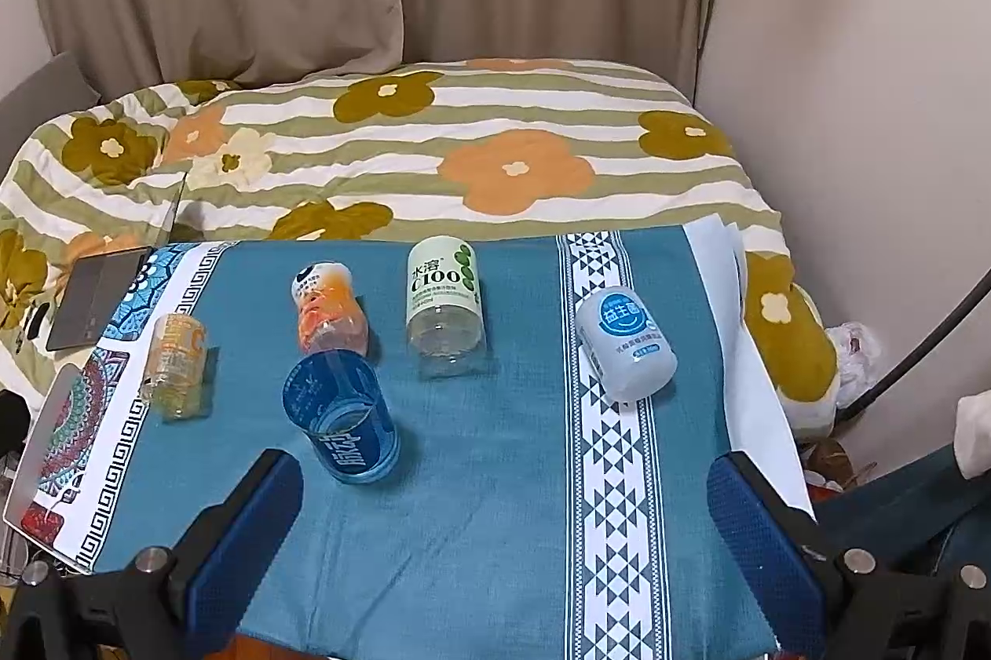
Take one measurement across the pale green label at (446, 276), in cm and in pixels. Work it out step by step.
Real size: about 5.8 cm
Endpoints: (408, 278), (478, 276)
Size in pixels = sqrt((478 - 408)^2 + (278 - 276)^2) = 70 px
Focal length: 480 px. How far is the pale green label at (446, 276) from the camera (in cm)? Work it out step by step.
Depth = focal length * real size / size in pixels = 480 * 5.8 / 70 = 39.8 cm
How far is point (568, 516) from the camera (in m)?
0.318
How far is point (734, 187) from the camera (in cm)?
78.3
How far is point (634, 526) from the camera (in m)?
0.311
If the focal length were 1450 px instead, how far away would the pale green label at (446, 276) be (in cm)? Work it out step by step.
Depth = focal length * real size / size in pixels = 1450 * 5.8 / 70 = 120.1 cm
